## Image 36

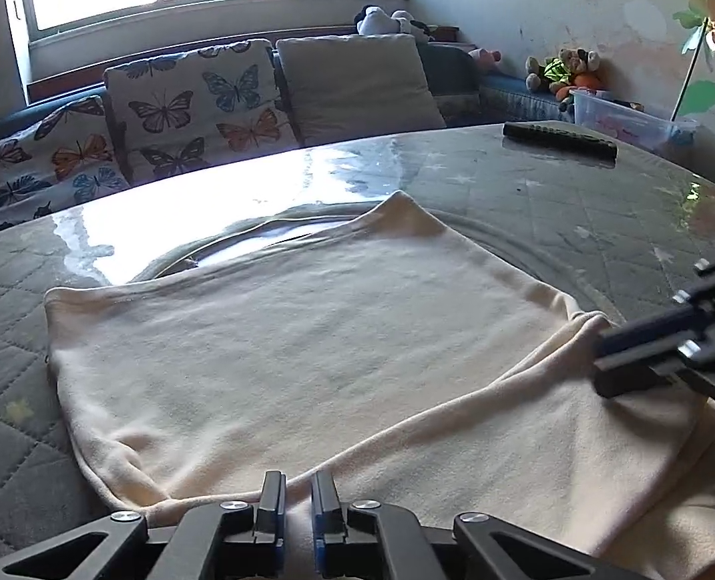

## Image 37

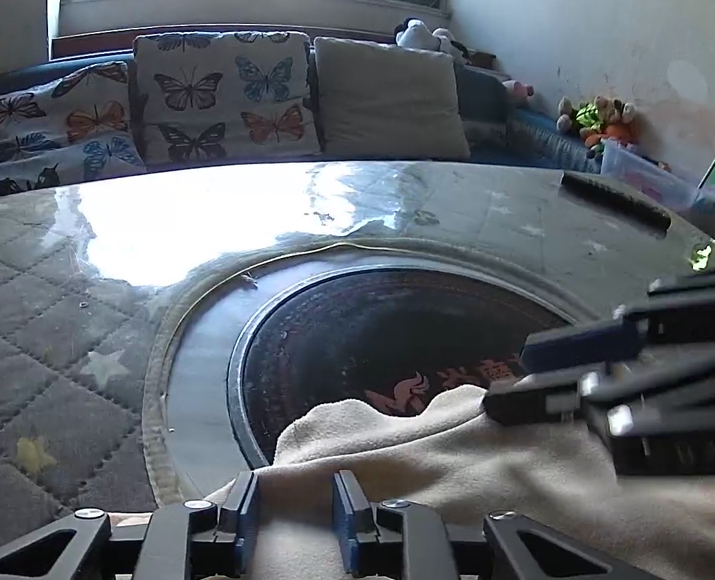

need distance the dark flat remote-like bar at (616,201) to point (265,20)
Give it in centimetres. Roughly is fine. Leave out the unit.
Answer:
223
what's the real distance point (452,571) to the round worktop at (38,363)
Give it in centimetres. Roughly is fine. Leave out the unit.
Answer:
23
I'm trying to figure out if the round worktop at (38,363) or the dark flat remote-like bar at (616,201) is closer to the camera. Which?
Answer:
round worktop
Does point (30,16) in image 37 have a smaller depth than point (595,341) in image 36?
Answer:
no
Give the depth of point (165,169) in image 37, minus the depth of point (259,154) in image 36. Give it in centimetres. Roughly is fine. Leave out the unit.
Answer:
-23
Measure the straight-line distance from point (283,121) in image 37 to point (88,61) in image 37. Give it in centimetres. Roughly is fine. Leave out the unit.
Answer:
74
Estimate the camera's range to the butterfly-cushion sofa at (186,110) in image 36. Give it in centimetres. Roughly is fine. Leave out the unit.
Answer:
160
